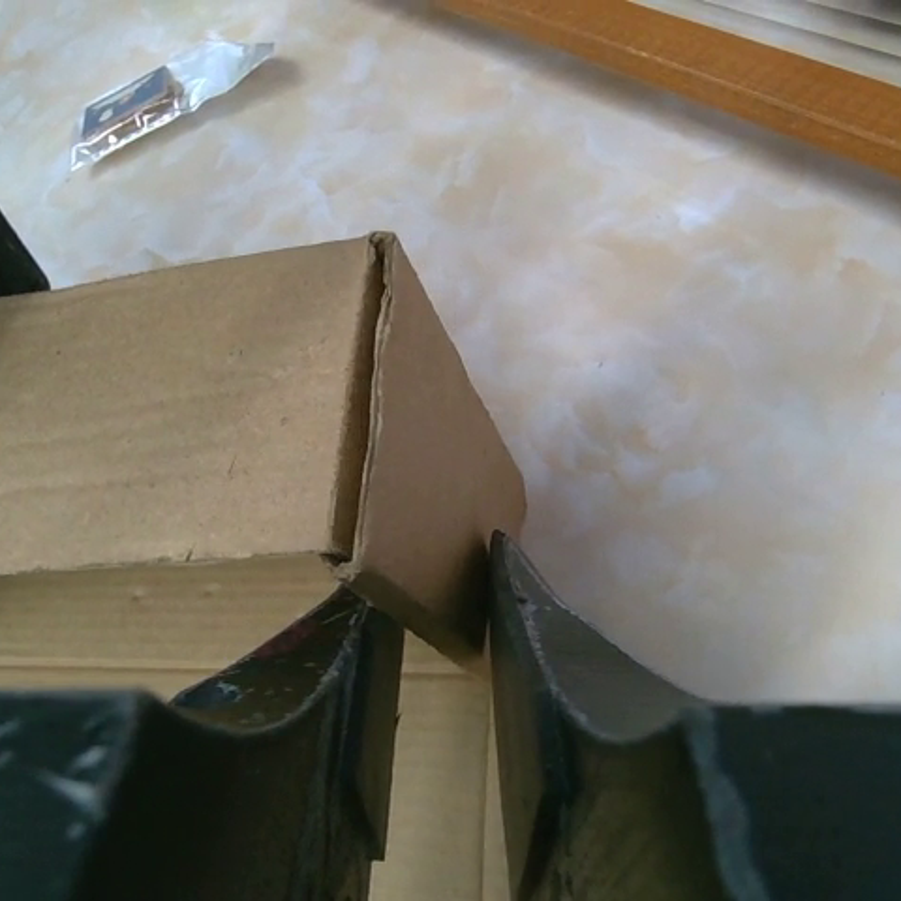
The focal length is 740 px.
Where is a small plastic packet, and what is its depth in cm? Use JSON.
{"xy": [201, 74], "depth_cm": 29.4}
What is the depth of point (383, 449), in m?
0.102
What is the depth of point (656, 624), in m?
0.161
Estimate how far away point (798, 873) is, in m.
0.029
